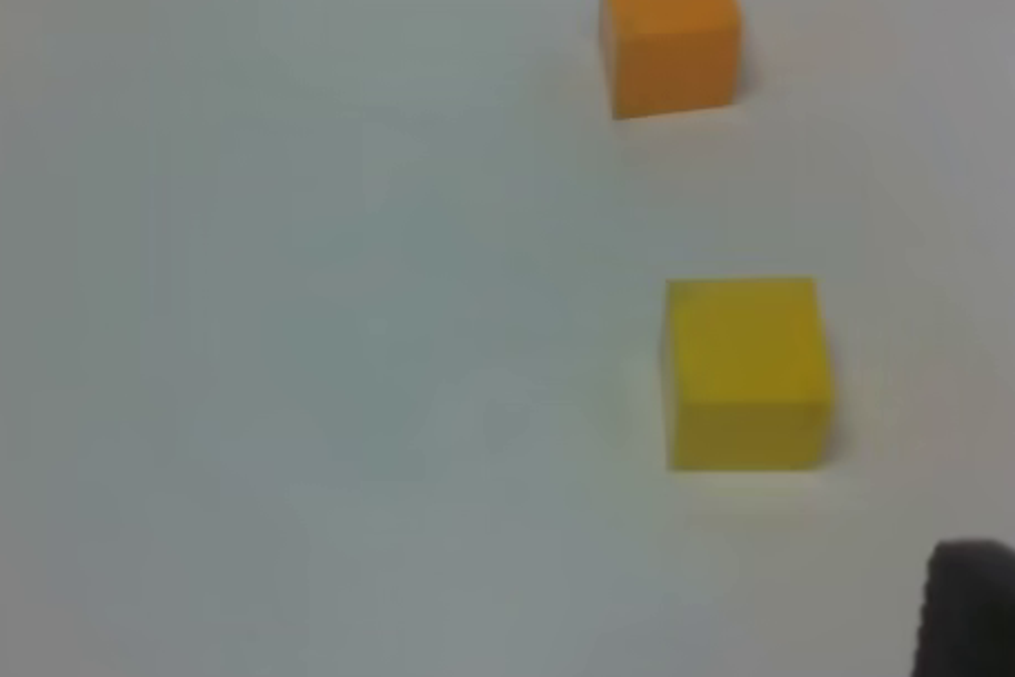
The yellow cube at 746,348 measures 4.1 centimeters across.
Along the camera's viewing axis, the orange block at 671,32 is 41.8 centimeters out.
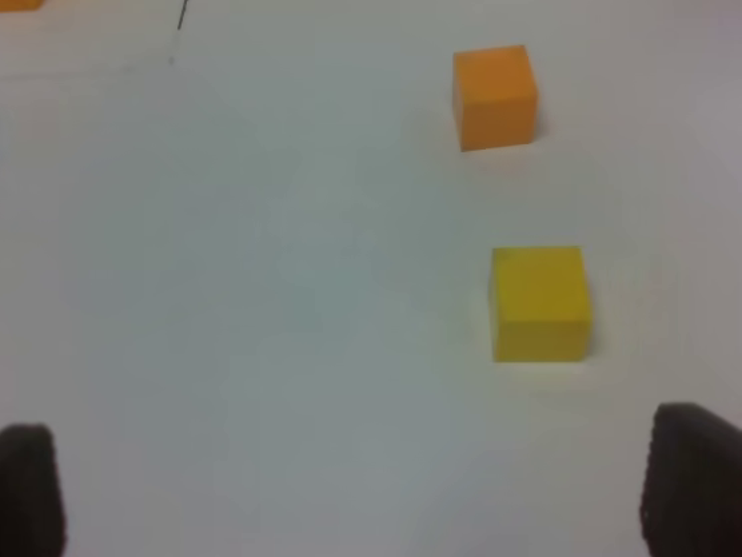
The orange block at 494,80 measures 4.2 centimeters across.
Along the camera's viewing axis, the orange block at 494,80 is 42.6 centimeters out.
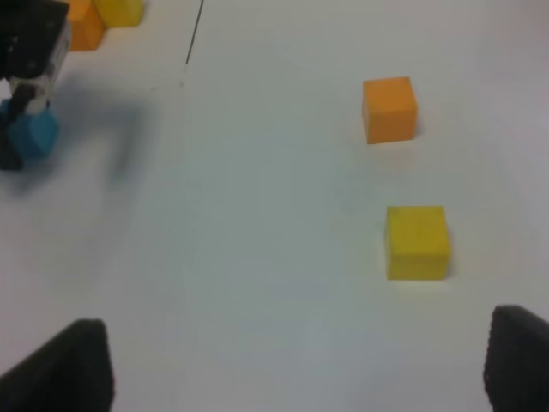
Along the camera's viewing axis, the orange block at 389,106 is 42.1 centimeters out.
